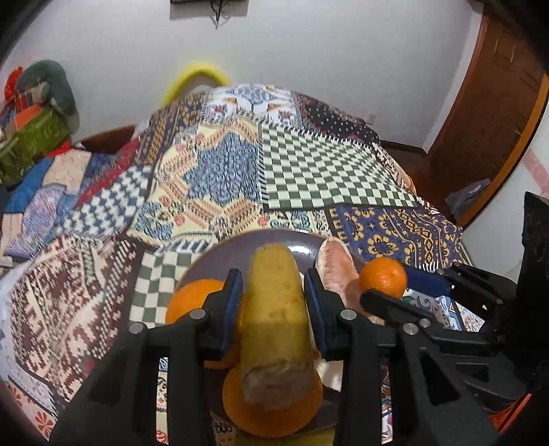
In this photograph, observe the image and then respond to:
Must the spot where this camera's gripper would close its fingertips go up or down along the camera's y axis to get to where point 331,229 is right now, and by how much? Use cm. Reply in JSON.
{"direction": "up", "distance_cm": 2.5}

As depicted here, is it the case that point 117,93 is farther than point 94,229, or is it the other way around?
point 117,93

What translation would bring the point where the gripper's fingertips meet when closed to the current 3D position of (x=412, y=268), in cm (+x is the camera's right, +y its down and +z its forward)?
(10.7, 0.2, 0.5)

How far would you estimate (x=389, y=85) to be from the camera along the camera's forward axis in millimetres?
1175

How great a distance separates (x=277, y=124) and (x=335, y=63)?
1.107 metres

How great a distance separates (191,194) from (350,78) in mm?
1409

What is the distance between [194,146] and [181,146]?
0.021m

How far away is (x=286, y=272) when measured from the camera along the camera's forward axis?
0.126m

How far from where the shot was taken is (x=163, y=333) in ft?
0.212

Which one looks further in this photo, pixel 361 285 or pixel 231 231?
pixel 231 231

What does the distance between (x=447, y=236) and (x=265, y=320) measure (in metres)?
0.322

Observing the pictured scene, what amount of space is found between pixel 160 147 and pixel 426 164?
227.8 centimetres

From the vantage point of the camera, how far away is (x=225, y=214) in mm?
225

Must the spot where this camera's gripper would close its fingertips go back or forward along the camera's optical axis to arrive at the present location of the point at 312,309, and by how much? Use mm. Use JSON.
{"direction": "back", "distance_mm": 41}

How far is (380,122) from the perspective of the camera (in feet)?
4.811

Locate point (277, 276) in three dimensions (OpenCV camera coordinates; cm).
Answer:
(0.1, 3.2, 12.1)

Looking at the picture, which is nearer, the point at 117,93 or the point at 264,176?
the point at 264,176

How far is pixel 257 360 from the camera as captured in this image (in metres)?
0.076

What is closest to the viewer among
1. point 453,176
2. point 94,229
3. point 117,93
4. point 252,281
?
point 252,281

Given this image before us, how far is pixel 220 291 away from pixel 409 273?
135mm

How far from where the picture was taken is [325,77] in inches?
43.42

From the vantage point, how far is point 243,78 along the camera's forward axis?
1.022 metres

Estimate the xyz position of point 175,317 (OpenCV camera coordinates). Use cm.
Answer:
(-6.1, 6.0, 11.0)

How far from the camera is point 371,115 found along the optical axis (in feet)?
4.584

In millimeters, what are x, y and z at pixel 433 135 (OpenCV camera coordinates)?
(1595, -863, 1557)

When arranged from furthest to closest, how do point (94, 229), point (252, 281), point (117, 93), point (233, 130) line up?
point (117, 93) > point (233, 130) > point (94, 229) > point (252, 281)

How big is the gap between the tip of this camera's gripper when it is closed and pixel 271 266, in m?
0.007
